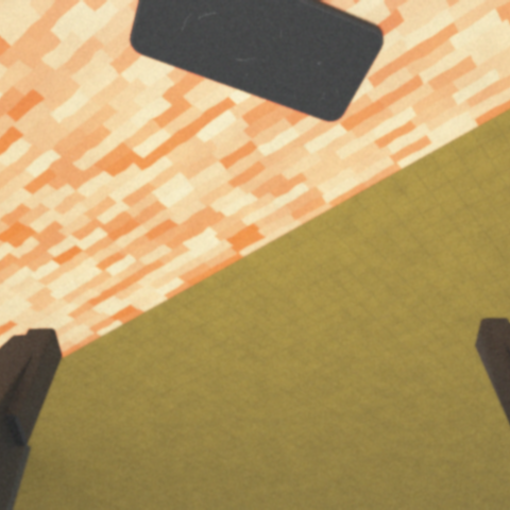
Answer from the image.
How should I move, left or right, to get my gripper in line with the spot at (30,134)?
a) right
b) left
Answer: b
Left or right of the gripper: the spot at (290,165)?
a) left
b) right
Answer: b
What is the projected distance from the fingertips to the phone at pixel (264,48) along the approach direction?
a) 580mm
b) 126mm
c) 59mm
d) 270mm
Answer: d
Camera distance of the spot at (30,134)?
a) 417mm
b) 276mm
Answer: a
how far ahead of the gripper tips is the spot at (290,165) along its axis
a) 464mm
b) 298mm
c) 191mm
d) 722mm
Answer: b
